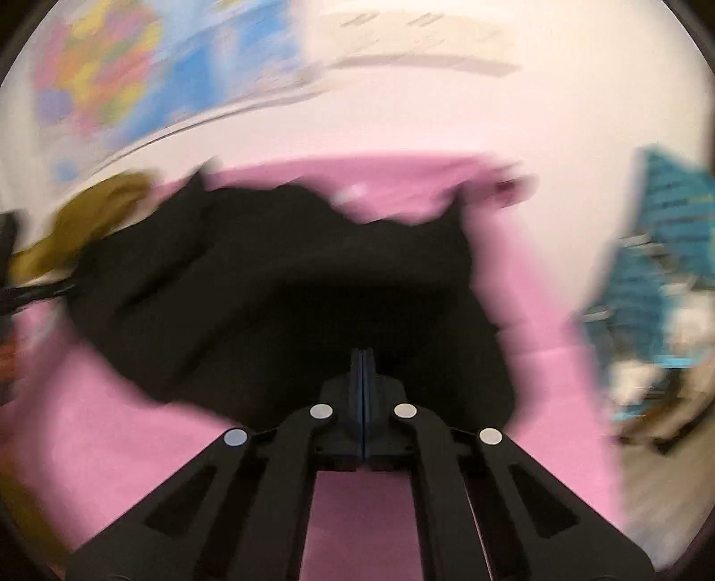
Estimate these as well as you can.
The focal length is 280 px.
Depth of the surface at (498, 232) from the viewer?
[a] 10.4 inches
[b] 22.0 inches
a
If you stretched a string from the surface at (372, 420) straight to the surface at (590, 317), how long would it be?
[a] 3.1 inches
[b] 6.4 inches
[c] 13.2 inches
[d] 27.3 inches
d
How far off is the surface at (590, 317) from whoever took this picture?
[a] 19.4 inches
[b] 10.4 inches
a
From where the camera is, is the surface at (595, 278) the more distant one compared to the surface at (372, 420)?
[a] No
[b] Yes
b
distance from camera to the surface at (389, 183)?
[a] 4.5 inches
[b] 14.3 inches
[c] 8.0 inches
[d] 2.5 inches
b
